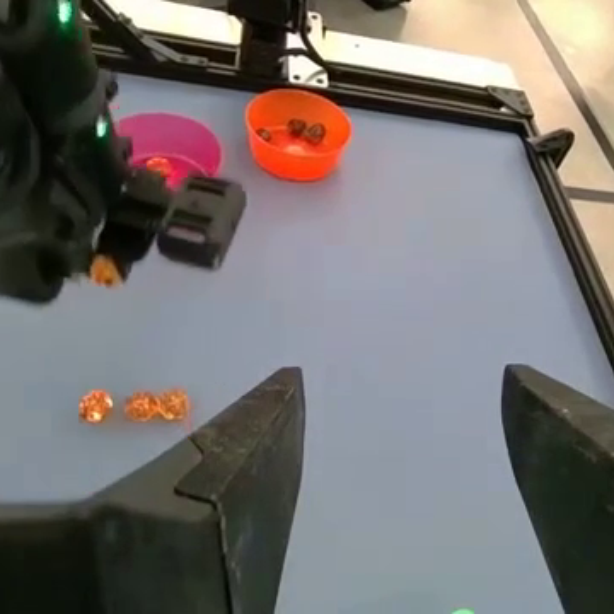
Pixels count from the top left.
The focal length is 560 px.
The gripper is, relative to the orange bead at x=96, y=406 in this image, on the right.
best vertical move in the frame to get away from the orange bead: up
